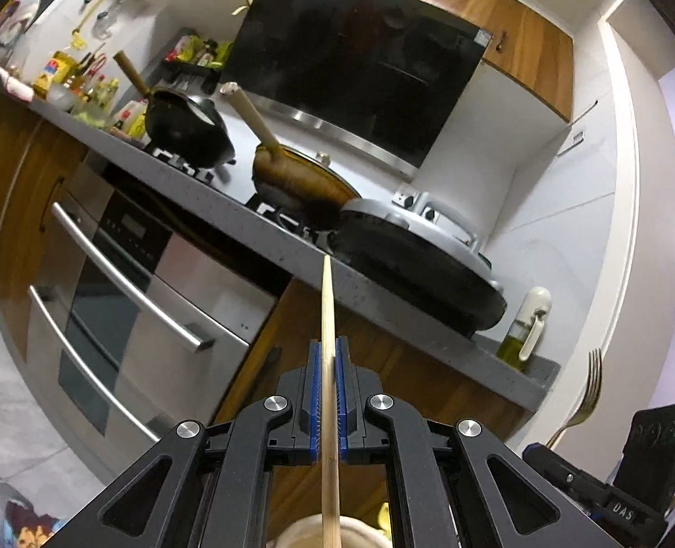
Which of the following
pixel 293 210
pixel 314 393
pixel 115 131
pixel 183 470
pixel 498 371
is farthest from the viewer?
pixel 115 131

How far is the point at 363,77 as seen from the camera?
780mm

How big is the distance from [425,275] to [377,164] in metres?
0.735

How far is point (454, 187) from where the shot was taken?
94.5 cm

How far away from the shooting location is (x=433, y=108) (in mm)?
764

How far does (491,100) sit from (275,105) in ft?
2.530

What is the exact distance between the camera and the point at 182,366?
37.7 cm

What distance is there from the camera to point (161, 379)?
37.8 centimetres

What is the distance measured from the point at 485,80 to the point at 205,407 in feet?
3.628

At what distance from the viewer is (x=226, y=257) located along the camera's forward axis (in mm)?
429

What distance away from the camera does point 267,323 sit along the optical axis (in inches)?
14.89

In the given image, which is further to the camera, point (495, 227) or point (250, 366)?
point (495, 227)

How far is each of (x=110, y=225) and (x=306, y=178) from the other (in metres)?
0.406

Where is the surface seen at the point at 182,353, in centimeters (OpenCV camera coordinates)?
(-23.7, 12.1, 37.8)

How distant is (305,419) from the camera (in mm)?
74

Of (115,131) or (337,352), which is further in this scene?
(115,131)

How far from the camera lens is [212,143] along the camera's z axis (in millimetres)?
725

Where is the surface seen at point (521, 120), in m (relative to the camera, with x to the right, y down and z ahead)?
(0.624, -0.521, 0.705)

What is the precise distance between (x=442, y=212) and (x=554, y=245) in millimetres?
337

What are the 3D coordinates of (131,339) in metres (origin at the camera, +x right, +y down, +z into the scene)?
(-0.350, 0.112, 0.381)

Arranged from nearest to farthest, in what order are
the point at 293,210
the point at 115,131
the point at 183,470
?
the point at 183,470
the point at 293,210
the point at 115,131

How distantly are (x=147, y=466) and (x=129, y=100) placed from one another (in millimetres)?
1607

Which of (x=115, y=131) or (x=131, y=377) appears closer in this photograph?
(x=131, y=377)
